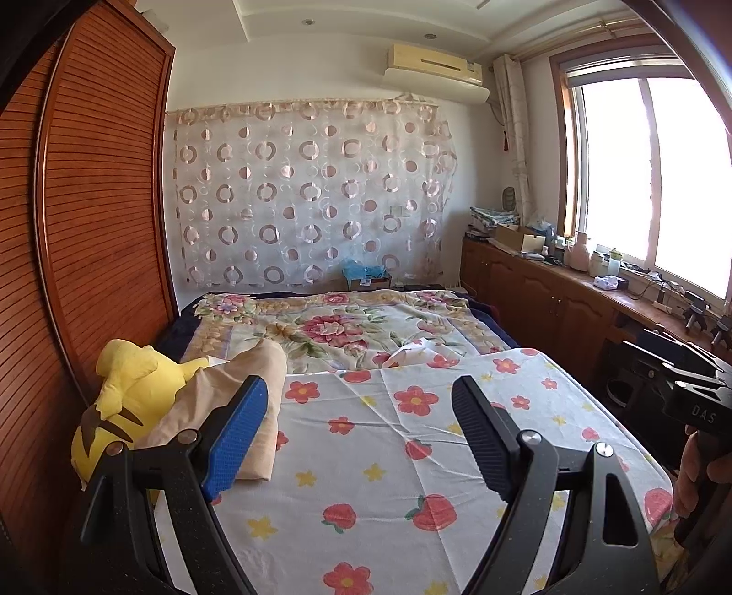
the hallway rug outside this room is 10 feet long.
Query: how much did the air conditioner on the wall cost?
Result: i can't tell its price from a photo.
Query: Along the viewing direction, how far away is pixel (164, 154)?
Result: 152.4 cm
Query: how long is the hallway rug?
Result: the hallway rug is 10 feet long.
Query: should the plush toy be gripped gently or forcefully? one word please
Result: gently
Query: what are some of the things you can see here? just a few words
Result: bed, plush toy, curtains, air conditioner, window, cabinets
